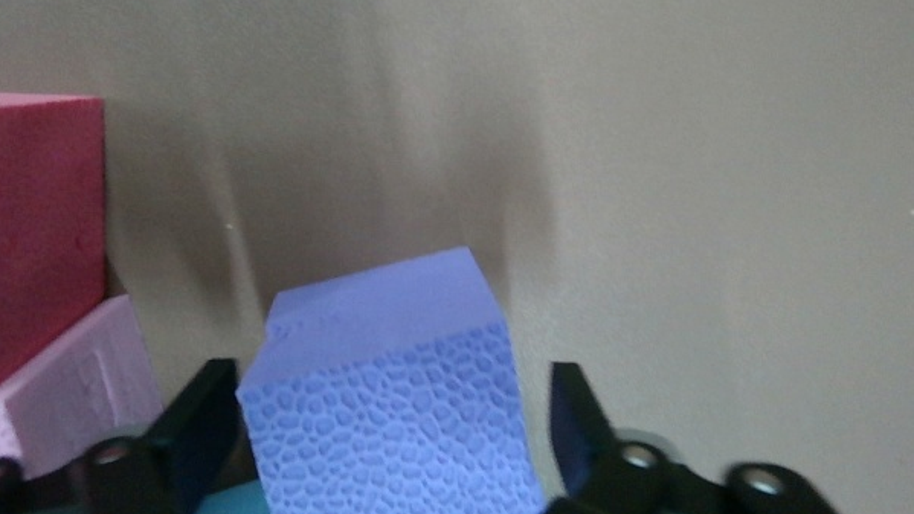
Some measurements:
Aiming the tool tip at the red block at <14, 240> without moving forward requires eight centimetres to the left and five centimetres up.
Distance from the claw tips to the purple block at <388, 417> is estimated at four centimetres.
